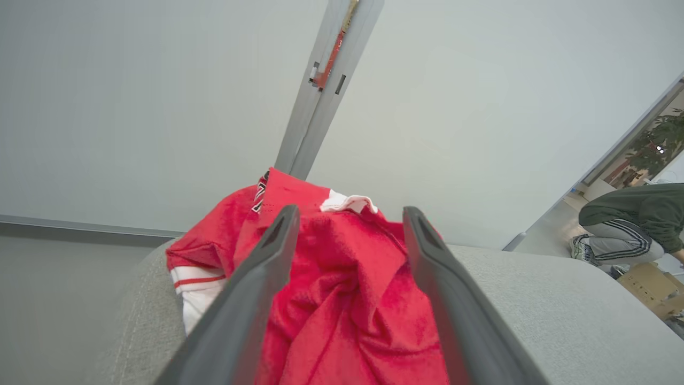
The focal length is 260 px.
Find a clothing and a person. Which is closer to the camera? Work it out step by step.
Clothing: pixel (342, 299), depth: about 15.0 cm
Person: pixel (630, 225), depth: about 143.9 cm
Compare the depths: 15.0 < 143.9
Closer to the camera: clothing
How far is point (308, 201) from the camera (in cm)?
19.3
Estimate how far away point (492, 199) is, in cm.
81.8
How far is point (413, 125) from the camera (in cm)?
57.1
